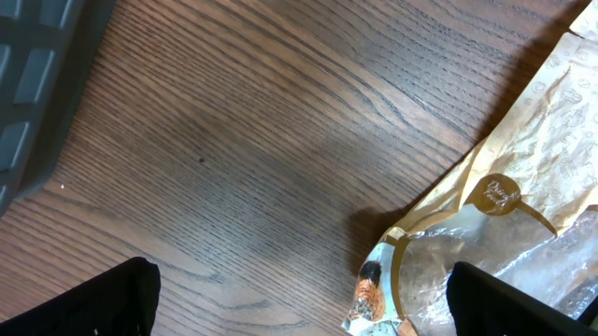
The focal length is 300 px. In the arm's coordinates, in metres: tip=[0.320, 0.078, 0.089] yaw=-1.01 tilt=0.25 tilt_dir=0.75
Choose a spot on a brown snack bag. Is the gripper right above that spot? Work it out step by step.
Brown snack bag: at (505, 218)
Going straight down, the gripper lands at: (306, 189)
Error right in the picture ≈ 0.106 m
Error up in the picture ≈ -0.005 m
Picture right, in the arm's axes = (cos(yaw), sin(yaw)) = (cos(-1.01), sin(-1.01)) = (0.532, -0.847)
Picture up, in the arm's axes = (-sin(yaw), cos(yaw)) = (0.847, 0.532)
Move = error right × picture right + error up × picture up = 0.106 × (0.532, -0.847) + (-0.005) × (0.847, 0.532) = (0.052, -0.092) m
Target = tip + move = (0.320, 0.078) + (0.052, -0.092) = (0.372, -0.014) m
Distance to move = √(0.052² + (-0.092)²) = 0.106 m
Lined up (within 0.02 m)? 0.106 ≥ 0.02, so no
